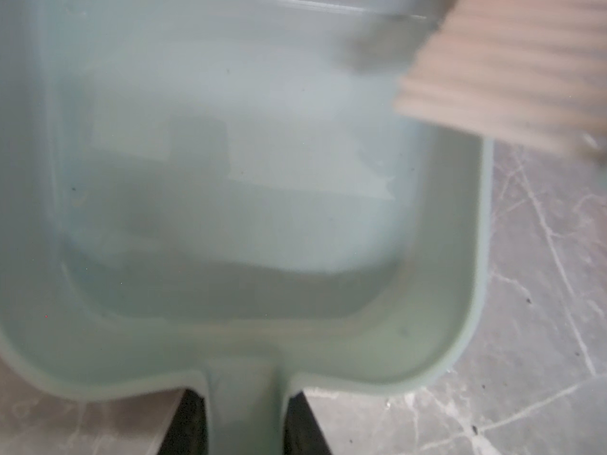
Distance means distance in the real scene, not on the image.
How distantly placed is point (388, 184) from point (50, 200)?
9.7 cm

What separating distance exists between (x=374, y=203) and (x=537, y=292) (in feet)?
0.235

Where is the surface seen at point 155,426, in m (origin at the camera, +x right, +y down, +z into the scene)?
(-0.047, 0.059, 0.100)

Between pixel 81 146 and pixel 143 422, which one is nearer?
pixel 81 146

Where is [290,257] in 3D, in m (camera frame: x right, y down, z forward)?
(-0.005, 0.008, 0.099)

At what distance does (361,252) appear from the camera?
0.105 metres

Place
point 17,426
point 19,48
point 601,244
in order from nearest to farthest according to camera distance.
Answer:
point 19,48 < point 17,426 < point 601,244

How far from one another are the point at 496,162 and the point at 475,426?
89 mm

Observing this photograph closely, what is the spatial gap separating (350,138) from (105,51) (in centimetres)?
7.1

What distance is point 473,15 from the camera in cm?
7.9

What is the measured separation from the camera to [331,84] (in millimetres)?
92

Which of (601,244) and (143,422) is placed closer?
(143,422)

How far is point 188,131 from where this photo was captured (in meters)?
0.084

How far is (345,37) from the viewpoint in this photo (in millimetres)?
90

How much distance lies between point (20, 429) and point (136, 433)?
34 mm

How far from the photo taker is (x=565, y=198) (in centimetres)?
12.8

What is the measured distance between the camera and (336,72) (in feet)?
0.301

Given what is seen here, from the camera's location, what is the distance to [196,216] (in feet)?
0.293

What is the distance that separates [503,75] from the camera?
2.88 inches

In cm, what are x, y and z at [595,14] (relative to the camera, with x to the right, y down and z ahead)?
(5.5, -3.8, 7.0)

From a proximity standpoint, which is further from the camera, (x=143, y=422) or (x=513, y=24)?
(x=143, y=422)

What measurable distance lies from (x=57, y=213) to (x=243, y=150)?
0.178 ft

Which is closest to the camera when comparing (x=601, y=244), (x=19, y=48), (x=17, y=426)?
(x=19, y=48)
